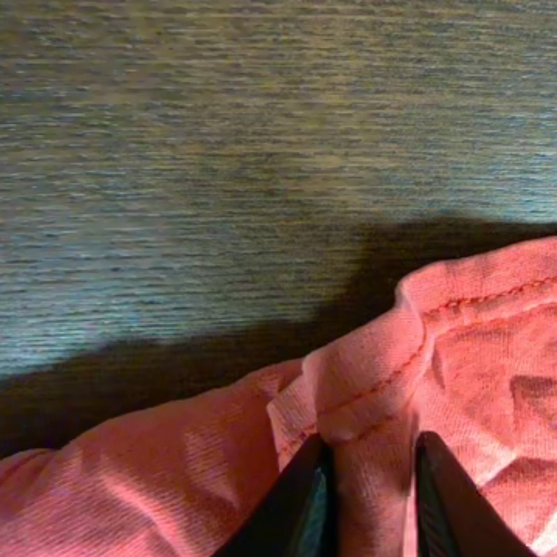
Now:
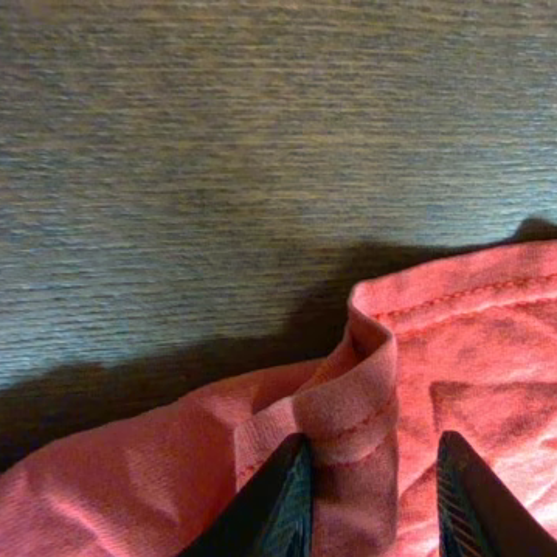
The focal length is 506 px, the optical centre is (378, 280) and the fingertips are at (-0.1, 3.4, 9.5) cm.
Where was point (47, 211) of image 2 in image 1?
[106, 174]
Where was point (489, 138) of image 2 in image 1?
out of view
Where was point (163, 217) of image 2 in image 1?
[229, 184]
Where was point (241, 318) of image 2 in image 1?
[306, 298]
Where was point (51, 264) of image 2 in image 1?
[110, 231]
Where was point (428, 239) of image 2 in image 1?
[517, 217]
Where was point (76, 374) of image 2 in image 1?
[131, 350]
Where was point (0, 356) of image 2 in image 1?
[55, 328]
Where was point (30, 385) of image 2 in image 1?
[84, 360]
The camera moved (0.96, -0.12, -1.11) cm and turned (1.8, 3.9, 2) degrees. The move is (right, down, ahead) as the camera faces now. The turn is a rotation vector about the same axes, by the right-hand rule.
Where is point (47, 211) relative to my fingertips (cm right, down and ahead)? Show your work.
In image 1: (106, 174)
Lens distortion: small
Corrected for the turn = (106, 174) rotated by (-1.8, -3.9, -2) degrees = (58, 197)
Disparity in y = 197 - 211 = -14 px
Pixels from centre = 197 - 280 = -83 px
Depth = (focal length × move down - pixels from centre × move ahead) / disparity = (506 × (-0.12) - (-83) × (-1.11)) / (-14) = (-60.72 - 92.13) / (-14) = -152.85 / (-14) = 10.9 cm
Right of the camera = (x - centre x) × depth / focal length = (47 - 378) × 10.9 / 506 = -7.1 cm
Down from the camera = (y - centre y) × depth / focal length = (211 - 280) × 10.9 / 506 = -1.5 cm
From the fingertips = (right, down, depth) - fingertips = (-7.1, -1.5, 10.9) - (-0.1, 3.4, 9.5) = (-7.0, -4.9, 1.4) cm
Between the fingers? no
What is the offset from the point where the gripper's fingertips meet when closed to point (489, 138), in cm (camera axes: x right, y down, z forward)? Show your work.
In image 1: out of view, so can't triangulate
Depth by eye ≈ 11.4 cm
Right of the camera = (x - centre x) × depth / focal length = (489 - 378) × 11.4 / 506 = 2.5 cm
Down from the camera = (y - centre y) × depth / focal length = (138 - 280) × 11.4 / 506 = -3.2 cm
From the fingertips = (right, down, depth) - fingertips = (2.5, -3.2, 11.4) - (-0.1, 3.4, 9.5) = (2.6, -6.6, 1.9) cm
Between the fingers? no
